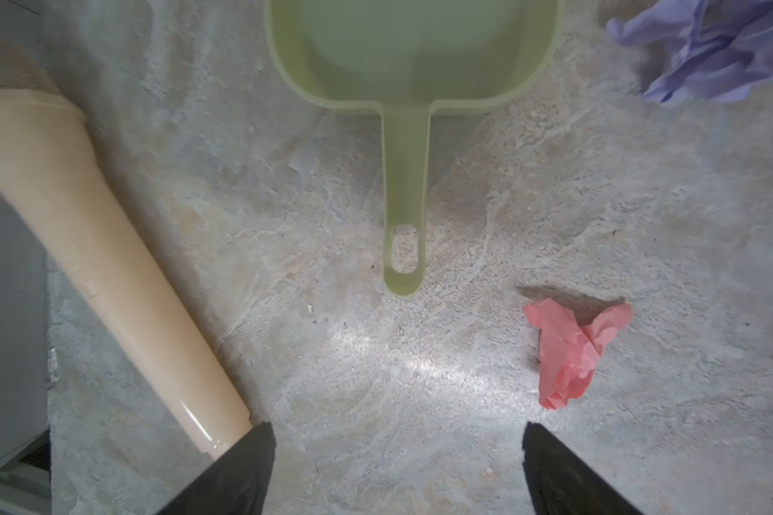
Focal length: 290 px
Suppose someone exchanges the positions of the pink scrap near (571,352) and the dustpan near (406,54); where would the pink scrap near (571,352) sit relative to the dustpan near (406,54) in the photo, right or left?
Left
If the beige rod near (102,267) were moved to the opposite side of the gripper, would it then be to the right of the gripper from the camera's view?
Yes
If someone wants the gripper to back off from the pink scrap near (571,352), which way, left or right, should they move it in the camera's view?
Left
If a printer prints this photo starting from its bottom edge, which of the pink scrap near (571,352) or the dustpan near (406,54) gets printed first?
The pink scrap
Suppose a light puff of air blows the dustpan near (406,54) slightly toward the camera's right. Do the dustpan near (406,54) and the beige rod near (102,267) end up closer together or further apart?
Further apart
